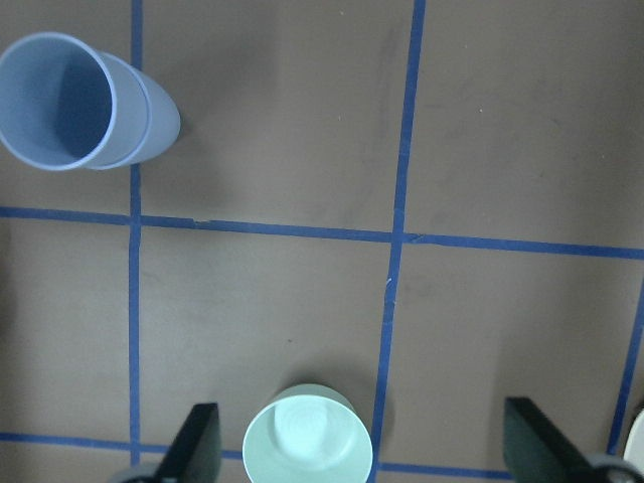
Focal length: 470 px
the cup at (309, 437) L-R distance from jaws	2.9 centimeters to the left
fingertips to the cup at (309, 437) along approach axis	28.5 centimeters
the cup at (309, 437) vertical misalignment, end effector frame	16.4 centimeters down
